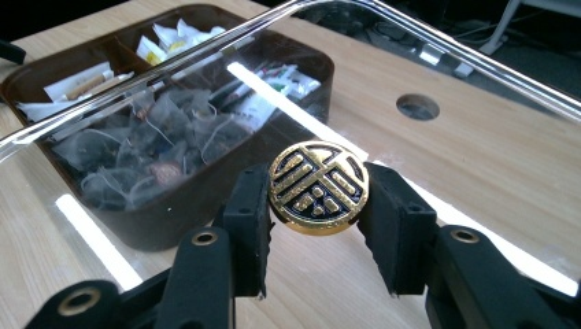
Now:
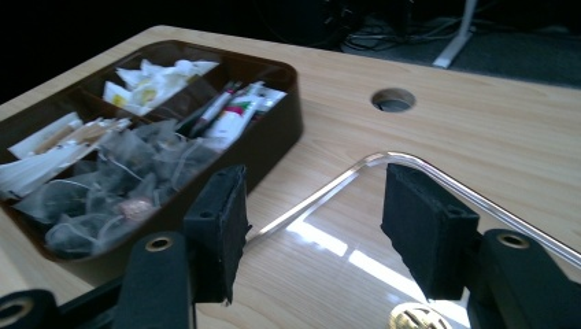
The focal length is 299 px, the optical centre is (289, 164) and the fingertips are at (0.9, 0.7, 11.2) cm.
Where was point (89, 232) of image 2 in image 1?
[121, 186]
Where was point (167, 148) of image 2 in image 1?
[199, 118]
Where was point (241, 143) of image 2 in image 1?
[272, 127]
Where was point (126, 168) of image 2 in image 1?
[160, 131]
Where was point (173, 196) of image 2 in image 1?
[202, 169]
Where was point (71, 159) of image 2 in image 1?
[106, 112]
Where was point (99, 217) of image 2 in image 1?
[130, 173]
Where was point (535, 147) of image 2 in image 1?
[542, 180]
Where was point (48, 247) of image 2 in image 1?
[84, 194]
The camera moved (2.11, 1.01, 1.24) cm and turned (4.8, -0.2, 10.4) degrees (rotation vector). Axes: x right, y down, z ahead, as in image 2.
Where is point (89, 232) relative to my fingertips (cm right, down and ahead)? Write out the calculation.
In image 1: (121, 186)
Lens distortion: small
With the camera's turn undone = (121, 186) rotated by (-4.8, 0.2, -10.4) degrees = (129, 242)
Disparity in x = 129 − 89 = 40 px
Pixels from centre = 129 − 289 = -160 px
Depth = (focal length × move right − pixels from centre × move ahead) / disparity = (299 × 2.11 − (-160) × 1.24) / 40 = (630.89 − (-198.4)) / 40 = 829.29 / 40 = 20.7 cm
Right of the camera ≈ -14.0 cm
Down from the camera ≈ 4.8 cm
Offset = (right, down, depth) − fingertips = (-14.0, 4.8, 20.7) − (0.9, 0.7, 11.2) = (-14.9, 4.1, 9.5) cm
Would the fingertips close on that exact spot? no
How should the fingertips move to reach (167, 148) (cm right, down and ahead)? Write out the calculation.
In image 1: (199, 118)
Lens distortion: small
With the camera's turn undone = (199, 118) rotated by (-4.8, 0.2, -10.4) degrees = (196, 160)
Disparity in x = 196 − 167 = 29 px
Pixels from centre = 196 − 289 = -93 px
Depth = (focal length × move right − pixels from centre × move ahead) / disparity = (299 × 2.11 − (-93) × 1.24) / 29 = (630.89 − (-115.32)) / 29 = 746.21 / 29 = 25.7 cm
Right of the camera = (x − centre x) × depth / focal length = (167 − 289) × 25.7 / 299 = -10.5 cm
Down from the camera = (y − centre y) × depth / focal length = (148 − 164) × 25.7 / 299 = -1.4 cm
Offset = (right, down, depth) − fingertips = (-10.5, -1.4, 25.7) − (0.9, 0.7, 11.2) = (-11.4, -2.1, 14.5) cm
Would the fingertips close on that exact spot? no
